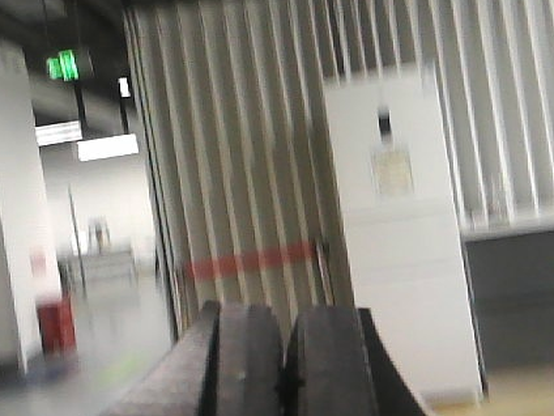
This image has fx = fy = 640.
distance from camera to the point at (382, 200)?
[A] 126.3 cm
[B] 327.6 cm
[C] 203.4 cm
[B] 327.6 cm
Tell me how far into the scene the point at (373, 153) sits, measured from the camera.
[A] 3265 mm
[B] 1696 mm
[A] 3265 mm
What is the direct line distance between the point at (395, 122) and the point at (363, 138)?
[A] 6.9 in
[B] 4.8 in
[A] 6.9 in
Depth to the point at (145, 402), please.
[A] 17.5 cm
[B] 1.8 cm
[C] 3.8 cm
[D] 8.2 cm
[D] 8.2 cm
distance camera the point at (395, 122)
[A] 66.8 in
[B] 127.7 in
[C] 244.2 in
[B] 127.7 in
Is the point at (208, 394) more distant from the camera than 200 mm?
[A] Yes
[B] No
[B] No
